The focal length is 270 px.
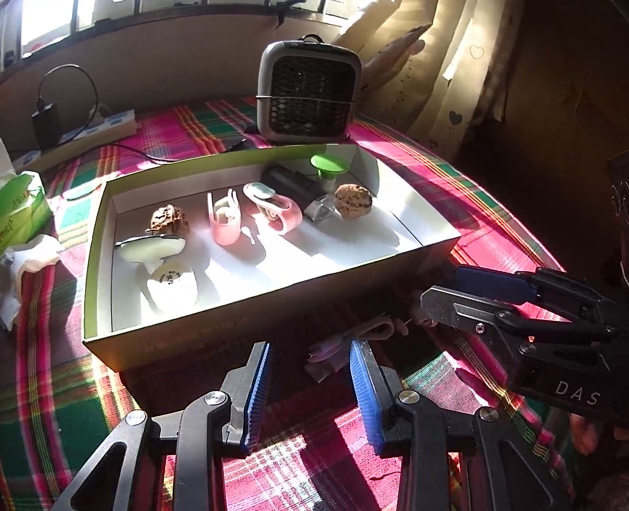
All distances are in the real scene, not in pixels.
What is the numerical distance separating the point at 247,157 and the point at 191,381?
0.181 metres

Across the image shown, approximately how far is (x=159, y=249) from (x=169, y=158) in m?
0.180

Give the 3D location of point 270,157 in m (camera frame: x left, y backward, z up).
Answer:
(0.039, -0.228, 0.087)

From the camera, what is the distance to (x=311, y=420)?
11.4 centimetres

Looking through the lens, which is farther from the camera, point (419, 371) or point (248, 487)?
point (419, 371)

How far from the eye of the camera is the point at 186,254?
0.170 m

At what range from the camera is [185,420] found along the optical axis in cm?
6.1

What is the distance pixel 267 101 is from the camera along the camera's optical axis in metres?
0.270

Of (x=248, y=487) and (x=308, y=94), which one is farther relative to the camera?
(x=308, y=94)

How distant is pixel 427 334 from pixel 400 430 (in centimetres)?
10.8

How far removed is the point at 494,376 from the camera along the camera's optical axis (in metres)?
0.143

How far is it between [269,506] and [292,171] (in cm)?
23.4

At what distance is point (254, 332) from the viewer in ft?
0.466

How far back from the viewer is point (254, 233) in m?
0.194

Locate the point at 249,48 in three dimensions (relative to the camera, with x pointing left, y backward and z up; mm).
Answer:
(136, -449, 452)

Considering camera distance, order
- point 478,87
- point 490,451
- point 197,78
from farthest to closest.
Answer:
point 478,87
point 197,78
point 490,451

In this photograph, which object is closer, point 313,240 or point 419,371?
point 419,371

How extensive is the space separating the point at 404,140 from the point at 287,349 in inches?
16.55

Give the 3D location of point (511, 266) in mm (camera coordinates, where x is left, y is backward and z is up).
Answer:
(-209, -234, -7)

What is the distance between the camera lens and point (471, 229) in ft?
0.859

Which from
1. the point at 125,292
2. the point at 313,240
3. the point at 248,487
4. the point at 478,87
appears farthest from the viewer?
the point at 478,87

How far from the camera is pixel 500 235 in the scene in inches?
10.70

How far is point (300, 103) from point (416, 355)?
10.89 inches
